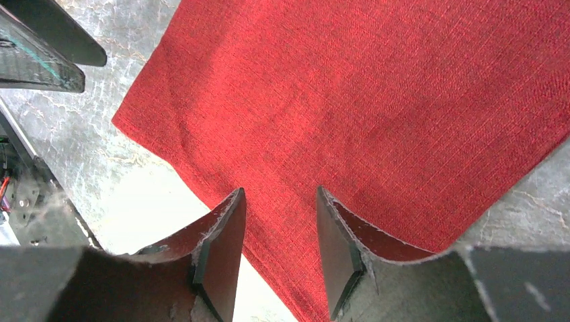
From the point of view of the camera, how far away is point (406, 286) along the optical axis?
4.5 centimetres

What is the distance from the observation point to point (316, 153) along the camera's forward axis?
18.8cm

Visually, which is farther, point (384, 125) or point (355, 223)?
point (384, 125)

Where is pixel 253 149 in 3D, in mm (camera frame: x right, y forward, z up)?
(-22, 212, 9)

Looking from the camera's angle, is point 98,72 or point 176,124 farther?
point 98,72

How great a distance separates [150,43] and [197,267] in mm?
264

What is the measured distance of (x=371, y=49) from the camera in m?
0.172

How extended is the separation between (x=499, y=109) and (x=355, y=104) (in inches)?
2.87

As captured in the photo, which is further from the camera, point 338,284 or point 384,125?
point 384,125

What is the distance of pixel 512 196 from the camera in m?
0.143

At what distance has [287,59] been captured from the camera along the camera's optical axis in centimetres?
19.8

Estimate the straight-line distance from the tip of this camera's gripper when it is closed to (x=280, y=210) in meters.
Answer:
0.057

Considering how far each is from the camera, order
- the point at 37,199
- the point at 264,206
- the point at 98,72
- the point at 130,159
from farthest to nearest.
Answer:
the point at 37,199 → the point at 98,72 → the point at 130,159 → the point at 264,206

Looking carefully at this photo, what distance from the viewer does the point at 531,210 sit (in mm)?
140

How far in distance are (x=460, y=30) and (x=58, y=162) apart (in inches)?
16.46

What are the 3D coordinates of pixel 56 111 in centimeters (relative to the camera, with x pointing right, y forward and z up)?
(-27.4, 34.7, 6.2)

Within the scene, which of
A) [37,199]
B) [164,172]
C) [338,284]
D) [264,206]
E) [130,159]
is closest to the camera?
[338,284]

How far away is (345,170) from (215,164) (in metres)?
0.104

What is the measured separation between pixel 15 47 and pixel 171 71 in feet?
0.326

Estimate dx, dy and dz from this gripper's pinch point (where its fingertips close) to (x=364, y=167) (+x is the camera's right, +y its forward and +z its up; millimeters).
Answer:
(50, 25, 14)

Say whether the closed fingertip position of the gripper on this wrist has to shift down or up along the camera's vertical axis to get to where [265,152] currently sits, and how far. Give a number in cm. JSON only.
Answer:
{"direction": "up", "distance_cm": 2.3}

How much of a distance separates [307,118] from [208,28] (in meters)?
0.112

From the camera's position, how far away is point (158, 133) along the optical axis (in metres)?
0.243

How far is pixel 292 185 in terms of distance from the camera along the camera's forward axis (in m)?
0.199

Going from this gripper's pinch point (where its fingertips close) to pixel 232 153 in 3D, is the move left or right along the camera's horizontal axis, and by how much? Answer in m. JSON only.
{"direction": "left", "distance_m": 0.037}

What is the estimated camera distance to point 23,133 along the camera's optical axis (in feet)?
1.272

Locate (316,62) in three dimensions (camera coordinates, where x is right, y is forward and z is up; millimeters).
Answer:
(21, 188, 65)
